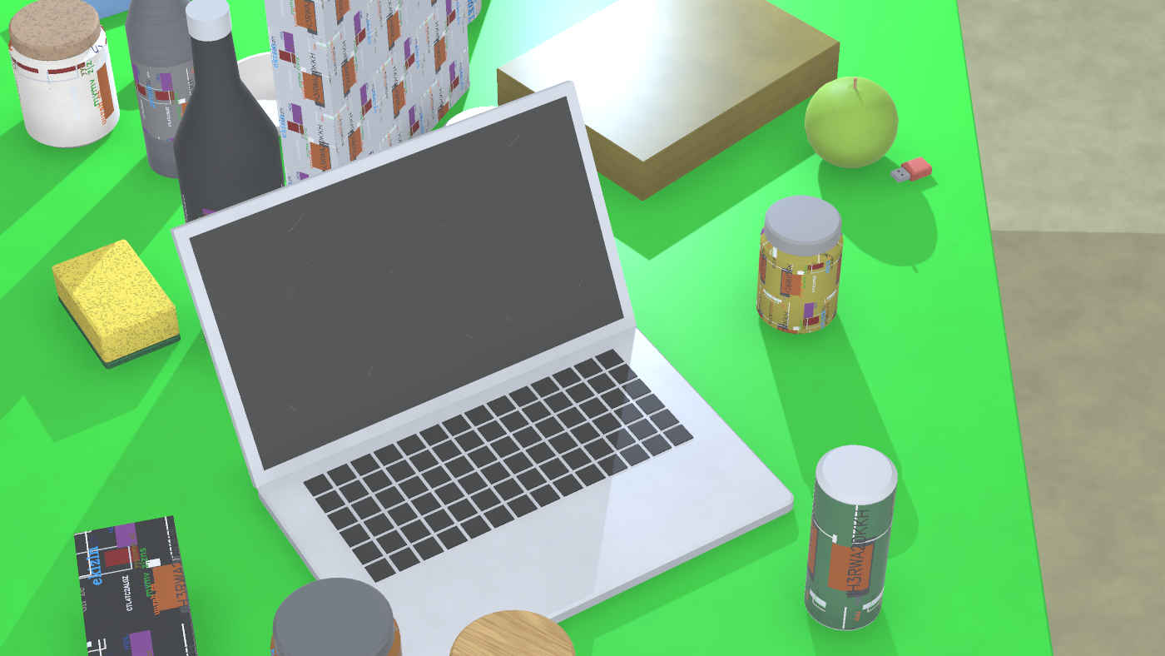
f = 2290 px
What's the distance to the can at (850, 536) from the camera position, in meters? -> 1.49
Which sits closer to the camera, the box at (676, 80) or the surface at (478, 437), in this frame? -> surface at (478, 437)
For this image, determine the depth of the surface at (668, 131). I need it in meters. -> 1.89
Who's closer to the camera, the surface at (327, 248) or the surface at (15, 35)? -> surface at (327, 248)
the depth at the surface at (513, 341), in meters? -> 1.72
